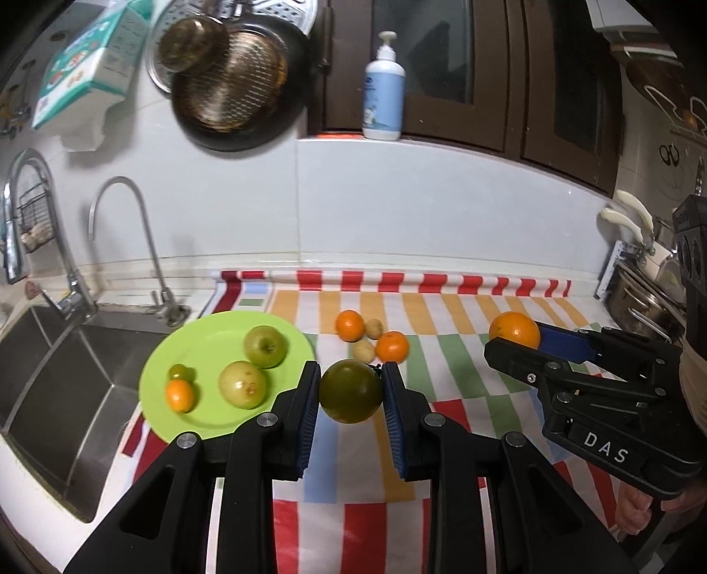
**Please compute the straight-line distance between the point at (x=563, y=229) and the point at (x=489, y=225). In centimetres, please.**
19

**Estimate the extra distance from the camera to the point at (x=489, y=225) compared with the point at (x=240, y=453). In centimetres, please.**
36

**Checking: how far is the point at (x=184, y=190) from the point at (x=382, y=338)? In centimetres, please.**
40

**Camera-to-point at (x=208, y=392) range? In centimetres, please.**
27

**What depth would a depth sensor at the camera report for the point at (x=337, y=528)? In centimetres, please.**
16

